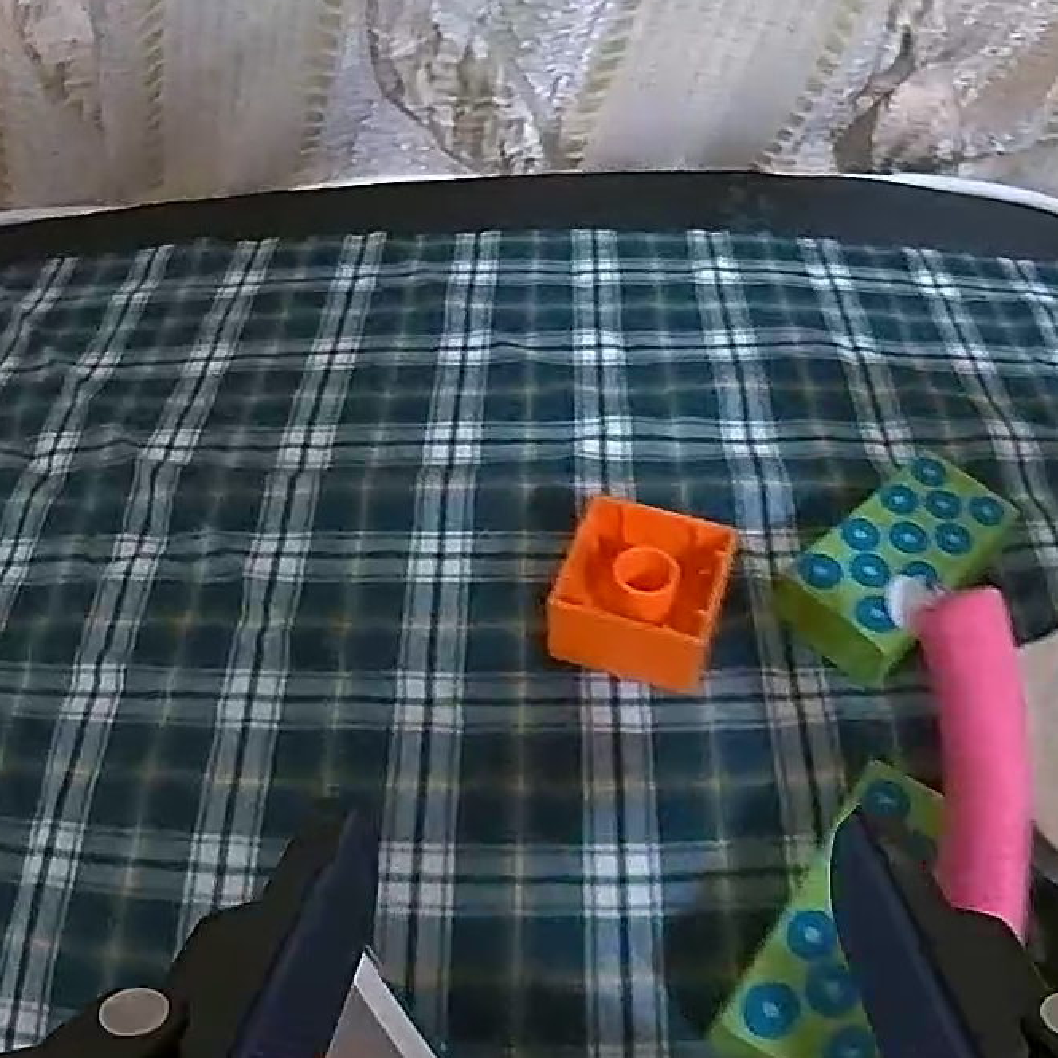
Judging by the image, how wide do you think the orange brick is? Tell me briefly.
Approximately 3.3 centimeters.
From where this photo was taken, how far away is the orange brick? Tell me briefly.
Close to 20.3 centimeters.
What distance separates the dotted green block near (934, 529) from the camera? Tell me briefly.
The depth is 21.7 centimeters.
